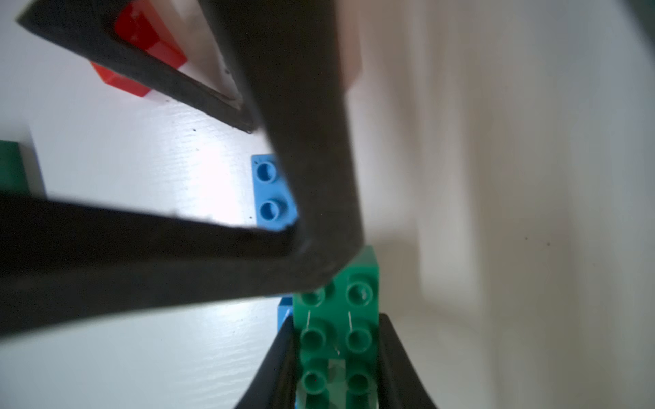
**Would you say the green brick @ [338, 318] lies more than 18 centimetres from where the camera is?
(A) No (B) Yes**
(A)

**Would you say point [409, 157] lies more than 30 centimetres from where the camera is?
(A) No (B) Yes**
(A)

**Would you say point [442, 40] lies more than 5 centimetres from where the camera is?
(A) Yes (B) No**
(A)

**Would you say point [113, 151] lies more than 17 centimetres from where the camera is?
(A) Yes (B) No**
(B)

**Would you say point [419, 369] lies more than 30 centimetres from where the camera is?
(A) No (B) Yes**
(A)

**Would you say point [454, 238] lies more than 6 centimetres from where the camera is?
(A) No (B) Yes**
(B)

